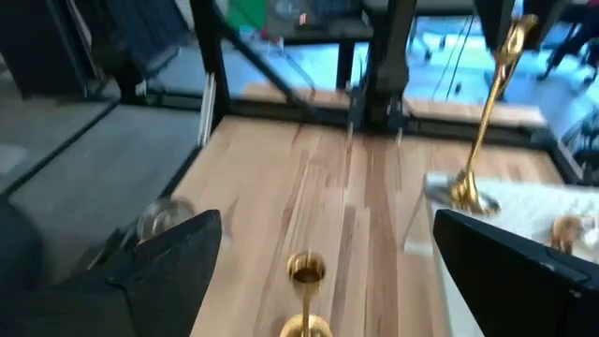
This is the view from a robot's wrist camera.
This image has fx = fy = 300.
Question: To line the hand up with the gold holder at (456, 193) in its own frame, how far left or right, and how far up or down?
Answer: 12.9 centimeters right / 6.5 centimeters down

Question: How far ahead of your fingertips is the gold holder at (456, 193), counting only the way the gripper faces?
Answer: 15.9 centimeters

